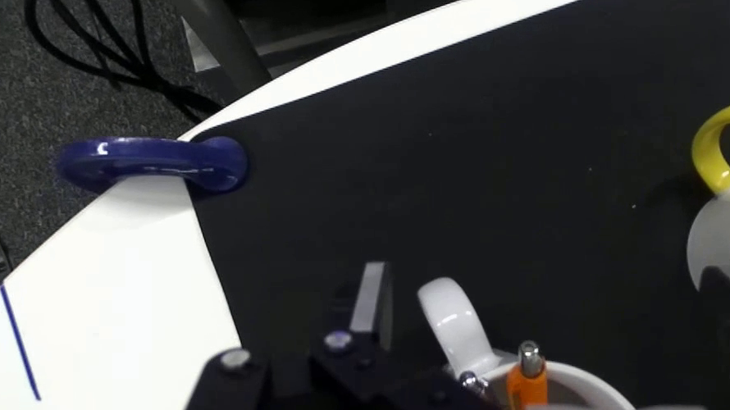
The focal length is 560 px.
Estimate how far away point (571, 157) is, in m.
0.315
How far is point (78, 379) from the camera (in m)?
0.286
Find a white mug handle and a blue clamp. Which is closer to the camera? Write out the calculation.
White mug handle: at (445, 303), depth ≈ 21.8 cm
Blue clamp: at (102, 160), depth ≈ 27.6 cm
Compare the depths: 21.8 < 27.6
Closer: white mug handle
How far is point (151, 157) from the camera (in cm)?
27.5
